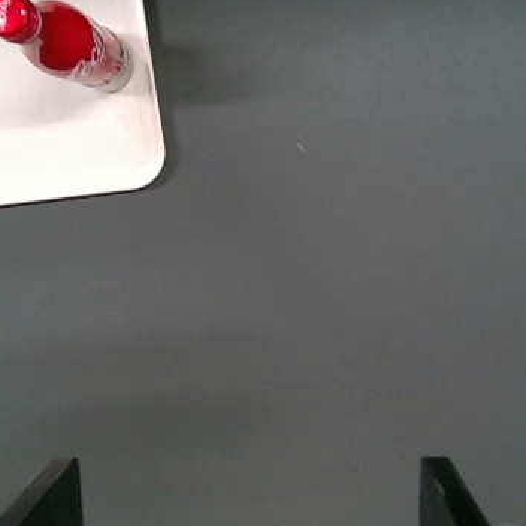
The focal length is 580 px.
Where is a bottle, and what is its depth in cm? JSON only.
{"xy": [59, 38], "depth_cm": 38.6}
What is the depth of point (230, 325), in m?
0.57
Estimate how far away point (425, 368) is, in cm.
57.8
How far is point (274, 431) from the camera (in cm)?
59.1
